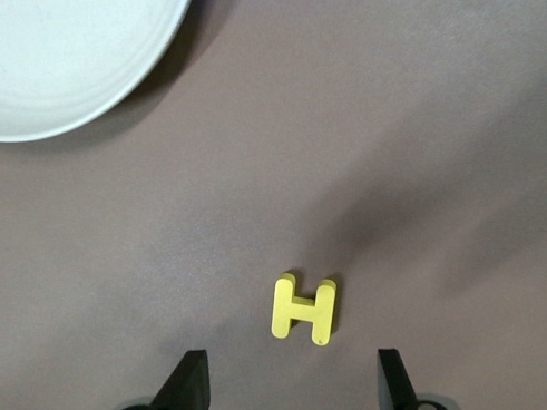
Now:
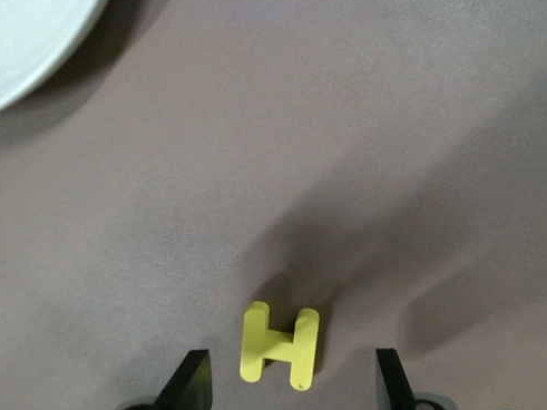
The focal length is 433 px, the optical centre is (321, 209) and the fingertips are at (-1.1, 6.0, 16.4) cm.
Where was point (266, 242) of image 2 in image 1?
[294, 225]
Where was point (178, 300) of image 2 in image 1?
[222, 271]
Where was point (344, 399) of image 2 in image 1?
[356, 354]
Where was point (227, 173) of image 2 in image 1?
[263, 169]
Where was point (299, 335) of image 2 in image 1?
[320, 300]
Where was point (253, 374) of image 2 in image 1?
[282, 332]
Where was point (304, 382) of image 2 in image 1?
[323, 339]
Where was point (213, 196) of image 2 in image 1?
[251, 188]
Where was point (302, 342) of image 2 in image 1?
[322, 306]
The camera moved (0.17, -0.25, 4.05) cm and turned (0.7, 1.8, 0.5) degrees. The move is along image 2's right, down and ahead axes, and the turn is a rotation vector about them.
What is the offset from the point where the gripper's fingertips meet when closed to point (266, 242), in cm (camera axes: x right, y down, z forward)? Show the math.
In image 1: (294, 225)
Lens distortion: small
Without the rotation = (294, 225) rotated by (-0.7, -1.8, -0.5) degrees = (280, 231)
Disparity in x = 280 − 266 = 14 px
Pixels from centre = 280 − 321 = -41 px
Depth = (focal length × move right − pixels from centre × move ahead) ÷ disparity = (433 × 0.17 − (-41) × 4.05) ÷ 14 = (73.61 − (-166.05)) ÷ 14 = 239.66 ÷ 14 = 17.1 cm
Right of the camera = (x − centre x) × depth ÷ focal length = (266 − 321) × 17.1 ÷ 433 = -2.2 cm
Down from the camera = (y − centre y) × depth ÷ focal length = (242 − 209) × 17.1 ÷ 433 = 1.3 cm
Offset = (right, down, depth) − fingertips = (-2.2, 1.3, 17.1) − (-1.1, 6.0, 16.4) = (-1.1, -4.7, 0.7) cm
Between the fingers? no
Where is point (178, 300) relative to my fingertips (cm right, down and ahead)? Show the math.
In image 1: (222, 271)
Lens distortion: small
Without the rotation = (222, 271) rotated by (-0.7, -1.8, -0.5) degrees = (208, 278)
Disparity in x = 208 − 178 = 30 px
Pixels from centre = 208 − 321 = -113 px
Depth = (focal length × move right − pixels from centre × move ahead) ÷ disparity = (433 × 0.17 − (-113) × 4.05) ÷ 30 = (73.61 − (-457.65)) ÷ 30 = 531.26 ÷ 30 = 17.7 cm
Right of the camera = (x − centre x) × depth ÷ focal length = (178 − 321) × 17.7 ÷ 433 = -5.8 cm
Down from the camera = (y − centre y) × depth ÷ focal length = (300 − 209) × 17.7 ÷ 433 = 3.7 cm
Offset = (right, down, depth) − fingertips = (-5.8, 3.7, 17.7) − (-1.1, 6.0, 16.4) = (-4.7, -2.3, 1.3) cm
Between the fingers? no
